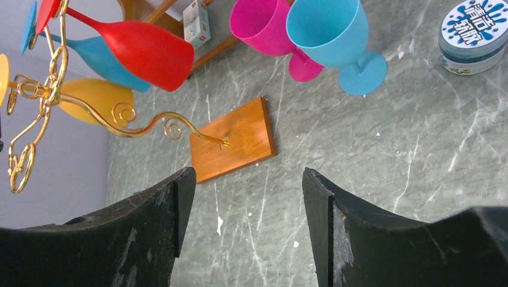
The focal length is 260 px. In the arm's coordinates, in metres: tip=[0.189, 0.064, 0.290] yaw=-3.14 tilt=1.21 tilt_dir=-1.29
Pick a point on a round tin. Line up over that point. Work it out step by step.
Round tin: at (473, 29)
Where the gripper would land: (372, 194)
Gap right in the image ≈ 0.137 m
Gap up in the image ≈ 0.166 m
Image right, in the arm's axes = (cos(yaw), sin(yaw)) = (cos(-3.14), sin(-3.14)) = (-1.000, -0.002)
Image up, in the arm's axes = (-sin(yaw), cos(yaw)) = (0.002, -1.000)
Move = gap right · image right + gap up · image up = 0.137 · (-1.000, -0.002) + 0.166 · (0.002, -1.000) = (-0.137, -0.166) m
Target = tip + move = (0.189, 0.064) + (-0.137, -0.166) = (0.052, -0.102) m
Length of the move = √((-0.137)² + (-0.166)²) = 0.215 m
Lined up already (within 0.02 m)? 0.215 ≥ 0.02, so no
